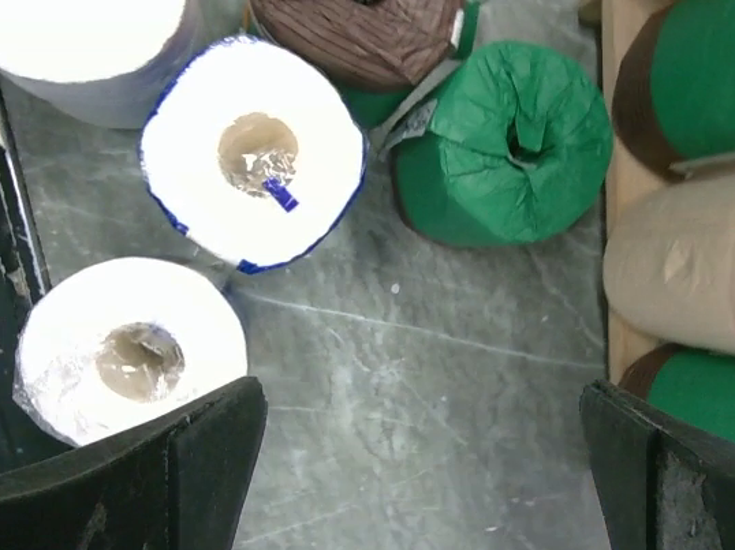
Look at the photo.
Operator: If the green roll seen at <502, 157> were packed so it is in the same image column as the plain white roll seen at <97, 58>, would that mean pushing it right? Answer in JSON.
Robot: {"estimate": "no"}
Operator: Would a gripper entering from the right border of the photo reach the green roll seen at <502, 157> sooner than one entering from the left border? Answer in JSON.
Robot: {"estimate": "yes"}
